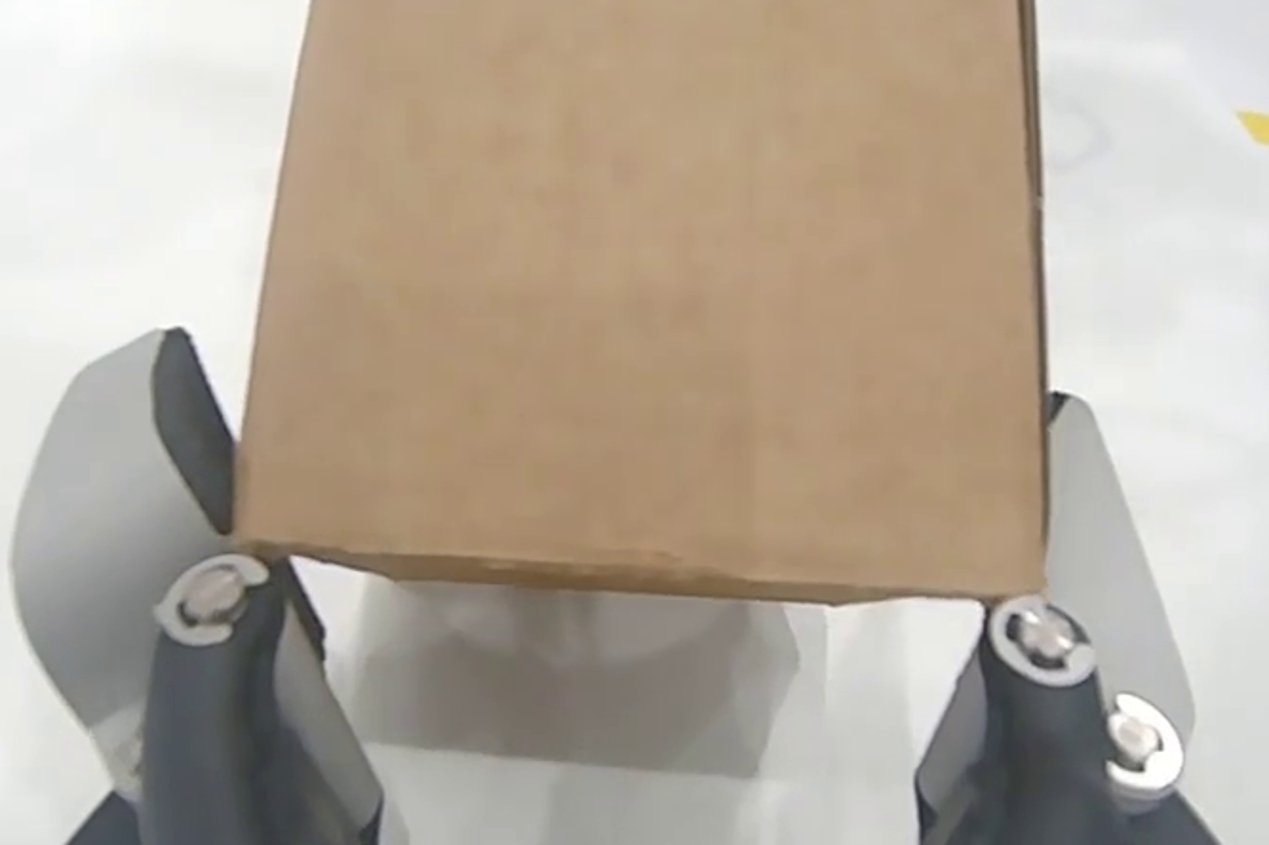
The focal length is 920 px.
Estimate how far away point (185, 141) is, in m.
0.22
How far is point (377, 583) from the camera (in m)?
0.16
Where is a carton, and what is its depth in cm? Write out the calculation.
Position in the image: (651, 223)
Opposite edges: (294, 103), (1035, 145)
Size in the image = sqrt((1035 - 294)**2 + (145 - 103)**2) = 742 px
True size ~ 8.3 cm
Depth = focal length * true size / size in the image = 920 * 8.3 / 742 = 10.3 cm
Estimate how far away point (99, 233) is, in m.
0.20
